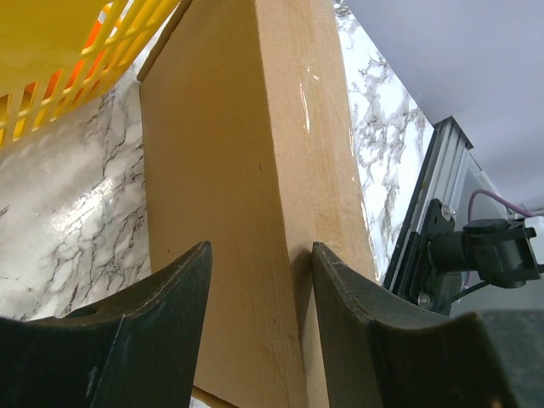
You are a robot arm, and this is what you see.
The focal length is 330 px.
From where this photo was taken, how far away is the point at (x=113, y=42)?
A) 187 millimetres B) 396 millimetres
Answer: A
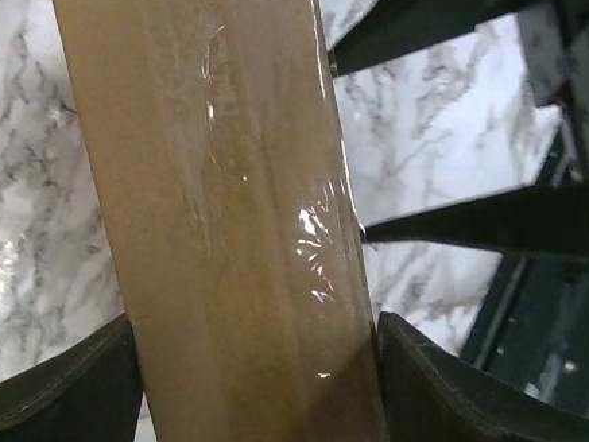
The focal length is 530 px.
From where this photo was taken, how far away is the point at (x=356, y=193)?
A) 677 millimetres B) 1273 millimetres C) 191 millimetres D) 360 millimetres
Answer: D
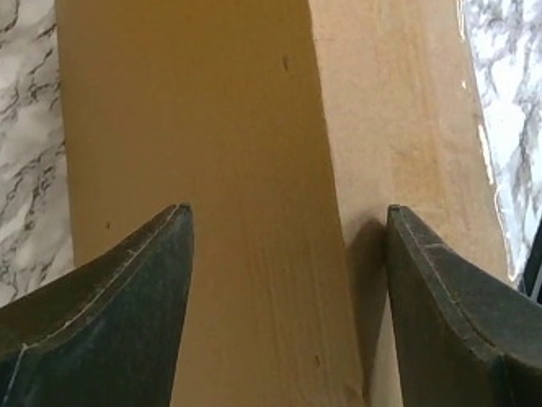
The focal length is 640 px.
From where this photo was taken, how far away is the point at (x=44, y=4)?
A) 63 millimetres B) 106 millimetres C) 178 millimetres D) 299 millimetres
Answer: D
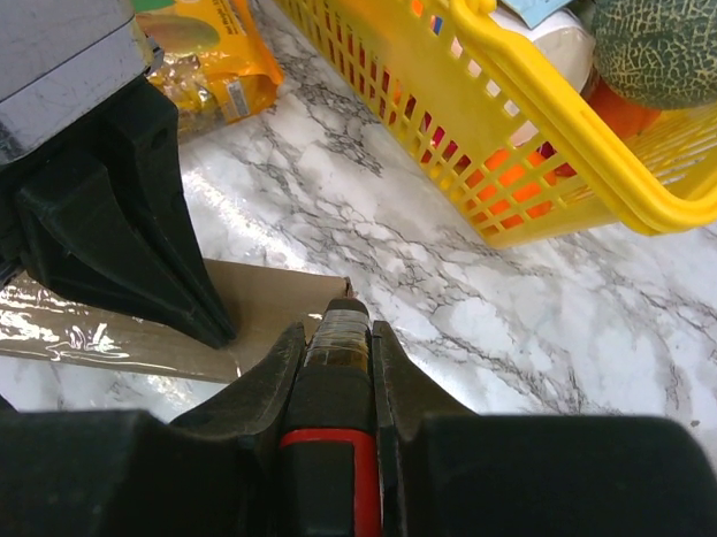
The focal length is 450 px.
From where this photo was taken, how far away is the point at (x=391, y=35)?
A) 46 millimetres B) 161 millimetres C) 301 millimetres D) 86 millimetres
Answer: C
